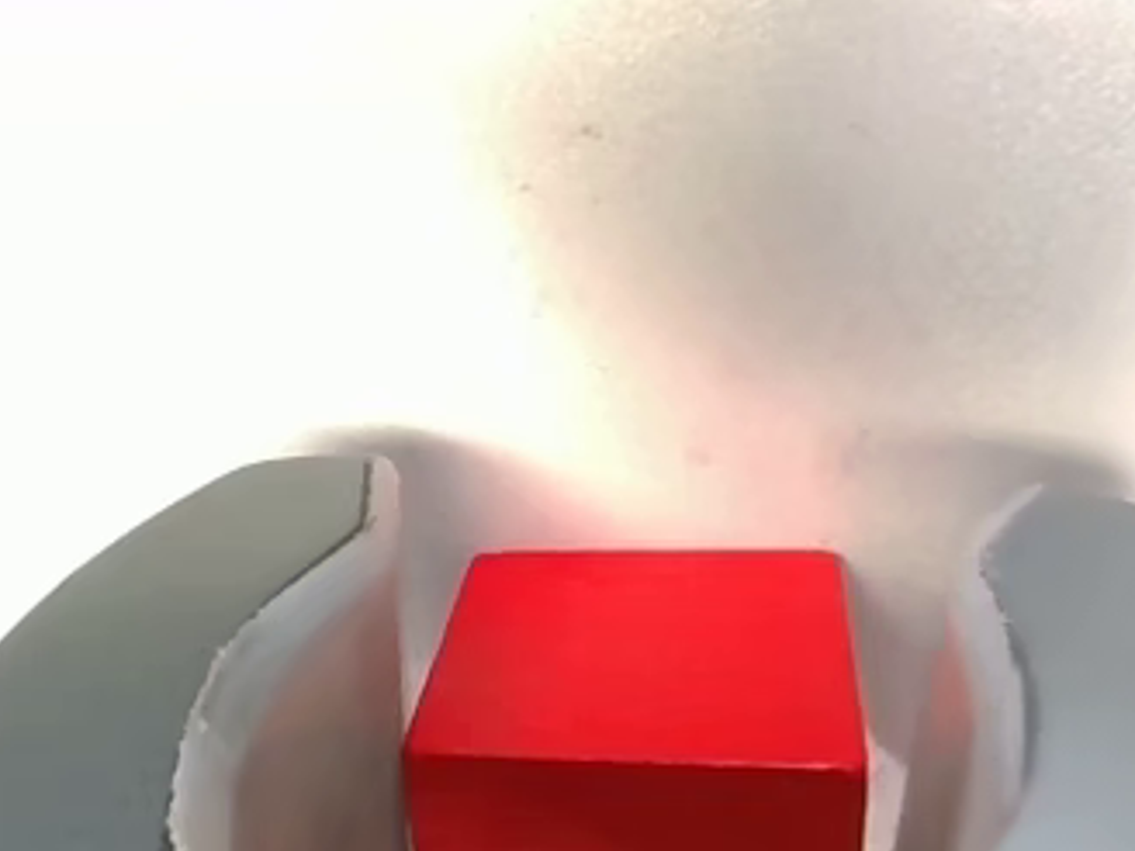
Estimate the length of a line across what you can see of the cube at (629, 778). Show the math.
True size ≈ 3.9 cm
Edges: (406, 778), (866, 778)
Size in the image = 866 - 406 = 460 px
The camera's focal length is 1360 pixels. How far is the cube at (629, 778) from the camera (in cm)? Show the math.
Distance = focal length * true size / size in the image = 1360 * 3.9 / 460 = 11.5 cm
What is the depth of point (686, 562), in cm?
14.7
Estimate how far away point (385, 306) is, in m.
0.144
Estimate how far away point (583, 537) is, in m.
0.152
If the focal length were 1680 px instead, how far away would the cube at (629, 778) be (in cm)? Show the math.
Distance = focal length * true size / size in the image = 1680 * 3.9 / 460 = 14.2 cm
